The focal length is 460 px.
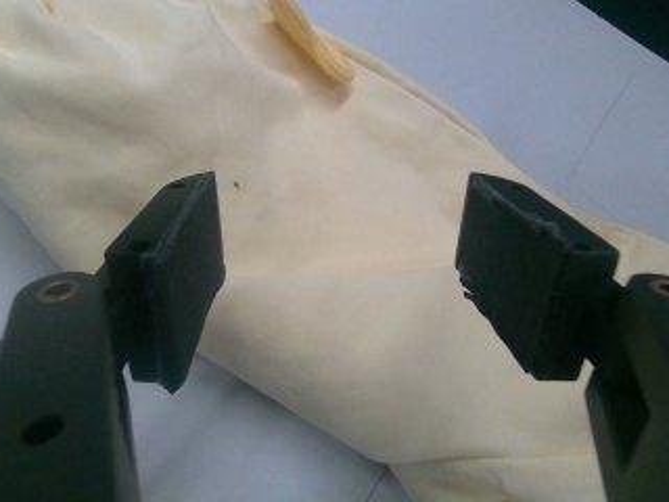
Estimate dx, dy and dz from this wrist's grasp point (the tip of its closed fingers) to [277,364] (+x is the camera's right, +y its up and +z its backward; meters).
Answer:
(-0.015, -0.036, -0.018)

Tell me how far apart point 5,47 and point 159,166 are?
0.050 m

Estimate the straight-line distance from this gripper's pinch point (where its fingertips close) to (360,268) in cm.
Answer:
6.7

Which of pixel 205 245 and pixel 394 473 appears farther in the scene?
pixel 394 473

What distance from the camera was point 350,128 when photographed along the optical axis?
0.670 feet

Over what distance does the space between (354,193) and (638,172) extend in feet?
0.708

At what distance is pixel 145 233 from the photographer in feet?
0.261

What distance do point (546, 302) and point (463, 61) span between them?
10.14 inches

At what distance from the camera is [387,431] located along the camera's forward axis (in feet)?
0.406

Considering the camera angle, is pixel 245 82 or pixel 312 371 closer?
pixel 312 371

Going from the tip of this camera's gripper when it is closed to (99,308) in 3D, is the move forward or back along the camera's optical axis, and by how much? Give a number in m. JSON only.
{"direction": "back", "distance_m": 0.040}

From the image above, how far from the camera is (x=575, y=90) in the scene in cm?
32.7

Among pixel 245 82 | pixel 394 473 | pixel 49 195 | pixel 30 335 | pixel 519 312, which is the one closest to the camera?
pixel 30 335

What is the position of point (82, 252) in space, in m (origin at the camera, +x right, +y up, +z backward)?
(-0.069, 0.000, -0.121)

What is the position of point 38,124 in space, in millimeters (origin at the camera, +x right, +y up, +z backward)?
(-78, 33, -114)

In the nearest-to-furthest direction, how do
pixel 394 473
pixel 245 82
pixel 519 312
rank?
1. pixel 519 312
2. pixel 394 473
3. pixel 245 82

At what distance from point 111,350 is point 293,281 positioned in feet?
0.254

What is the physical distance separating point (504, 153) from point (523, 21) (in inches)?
6.57

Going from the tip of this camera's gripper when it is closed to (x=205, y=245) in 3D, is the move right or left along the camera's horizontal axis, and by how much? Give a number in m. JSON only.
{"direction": "left", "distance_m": 0.027}

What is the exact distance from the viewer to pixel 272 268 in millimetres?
158

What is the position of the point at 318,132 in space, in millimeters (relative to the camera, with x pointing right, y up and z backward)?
(-7, 51, -196)

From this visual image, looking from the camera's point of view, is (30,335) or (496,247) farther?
(496,247)

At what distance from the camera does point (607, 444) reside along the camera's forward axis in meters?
0.072

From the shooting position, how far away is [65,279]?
0.074m

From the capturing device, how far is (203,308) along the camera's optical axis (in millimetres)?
97

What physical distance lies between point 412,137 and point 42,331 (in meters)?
0.179

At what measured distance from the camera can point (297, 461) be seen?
0.141 meters
